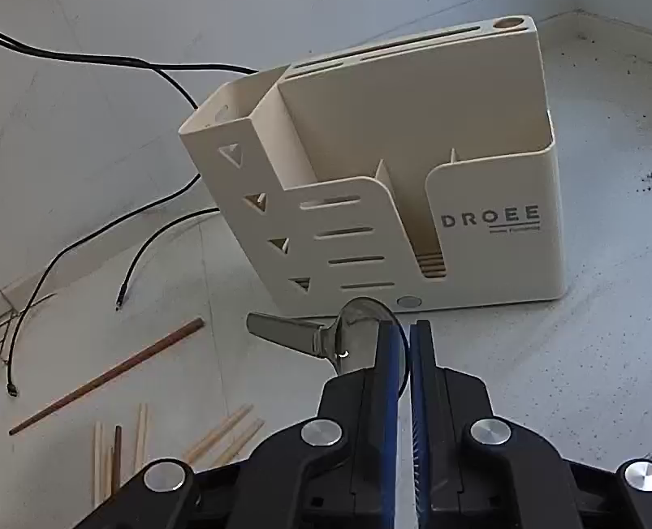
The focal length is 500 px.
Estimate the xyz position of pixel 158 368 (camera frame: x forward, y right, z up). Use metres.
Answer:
(0.405, -0.144, -0.090)

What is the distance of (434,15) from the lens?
525 millimetres

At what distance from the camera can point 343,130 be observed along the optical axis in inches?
11.80

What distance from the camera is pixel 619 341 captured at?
26.1cm

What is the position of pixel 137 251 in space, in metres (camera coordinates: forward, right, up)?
(0.565, -0.225, 0.011)

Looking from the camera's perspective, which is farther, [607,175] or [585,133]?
[585,133]

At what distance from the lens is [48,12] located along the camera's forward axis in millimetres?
411

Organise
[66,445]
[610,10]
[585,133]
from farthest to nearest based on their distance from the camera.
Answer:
[610,10], [585,133], [66,445]

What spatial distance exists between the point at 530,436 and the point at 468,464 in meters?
0.01

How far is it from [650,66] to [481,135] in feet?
1.22

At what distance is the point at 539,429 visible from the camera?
247 mm

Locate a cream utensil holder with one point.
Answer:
(395, 198)

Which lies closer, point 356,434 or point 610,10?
point 356,434

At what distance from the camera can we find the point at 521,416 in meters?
0.26

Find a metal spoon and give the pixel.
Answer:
(321, 333)

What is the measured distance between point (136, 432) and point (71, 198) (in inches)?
12.16

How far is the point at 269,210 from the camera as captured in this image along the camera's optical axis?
0.31 m

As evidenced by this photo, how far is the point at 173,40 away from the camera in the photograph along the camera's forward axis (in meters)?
0.47

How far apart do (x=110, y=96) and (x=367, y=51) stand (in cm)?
33.4
